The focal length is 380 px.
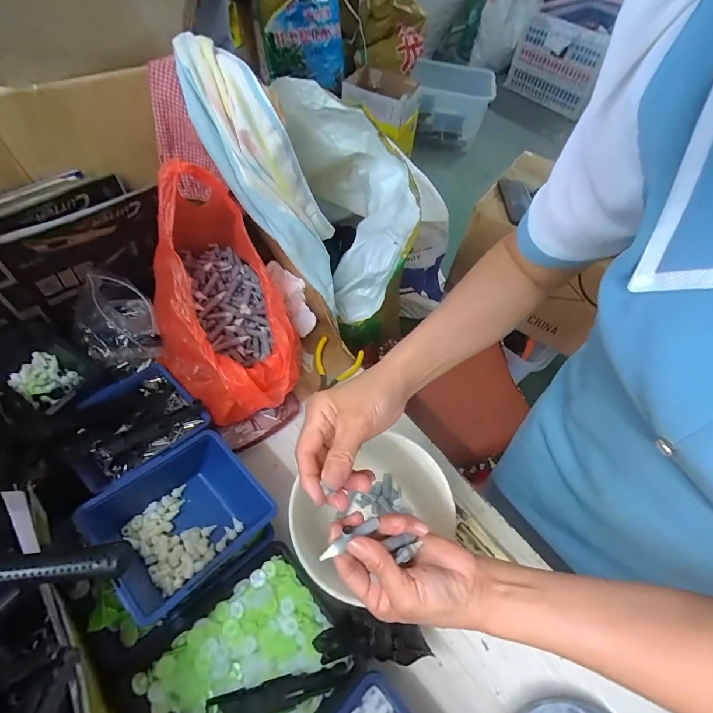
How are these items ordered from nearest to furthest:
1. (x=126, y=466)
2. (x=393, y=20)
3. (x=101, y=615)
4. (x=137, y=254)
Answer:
(x=101, y=615) → (x=126, y=466) → (x=137, y=254) → (x=393, y=20)

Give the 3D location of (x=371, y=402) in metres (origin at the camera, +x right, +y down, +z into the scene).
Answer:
(0.012, 0.036, 0.290)

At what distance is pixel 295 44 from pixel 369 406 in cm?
168.6

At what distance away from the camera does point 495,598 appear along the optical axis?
0.866ft

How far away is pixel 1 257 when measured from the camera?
0.388 meters

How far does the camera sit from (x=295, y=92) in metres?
0.653

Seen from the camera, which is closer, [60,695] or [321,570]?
[60,695]

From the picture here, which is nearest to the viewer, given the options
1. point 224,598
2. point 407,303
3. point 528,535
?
point 224,598

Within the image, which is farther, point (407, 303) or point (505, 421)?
point (407, 303)

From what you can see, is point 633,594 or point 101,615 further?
point 101,615

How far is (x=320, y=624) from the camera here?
365mm

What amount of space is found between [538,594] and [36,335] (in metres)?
0.598

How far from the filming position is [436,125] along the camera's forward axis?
208.5 centimetres

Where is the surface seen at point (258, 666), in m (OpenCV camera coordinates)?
(-0.090, 0.283, 0.344)

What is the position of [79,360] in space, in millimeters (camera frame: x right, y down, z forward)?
(-349, 6, 474)

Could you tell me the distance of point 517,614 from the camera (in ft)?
0.849

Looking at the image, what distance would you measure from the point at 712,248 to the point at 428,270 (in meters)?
0.952

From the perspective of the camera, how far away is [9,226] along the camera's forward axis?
400 mm

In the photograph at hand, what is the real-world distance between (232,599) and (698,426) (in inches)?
15.53

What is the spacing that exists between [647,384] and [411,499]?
291mm

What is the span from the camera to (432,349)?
33.0 centimetres

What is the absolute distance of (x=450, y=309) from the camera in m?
0.344

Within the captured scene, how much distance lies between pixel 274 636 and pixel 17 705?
0.191m
